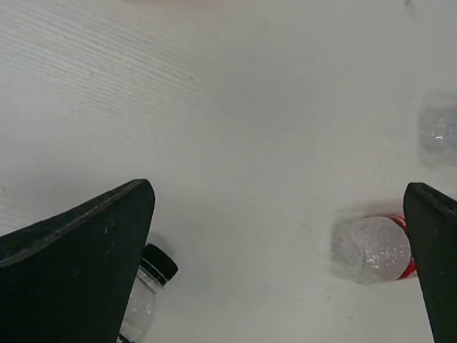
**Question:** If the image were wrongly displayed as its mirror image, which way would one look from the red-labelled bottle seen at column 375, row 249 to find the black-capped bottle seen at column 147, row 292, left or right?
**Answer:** Right.

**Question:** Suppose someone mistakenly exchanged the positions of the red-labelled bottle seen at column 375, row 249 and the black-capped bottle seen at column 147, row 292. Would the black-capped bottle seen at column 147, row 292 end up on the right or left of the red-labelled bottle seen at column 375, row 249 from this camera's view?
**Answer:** Right.

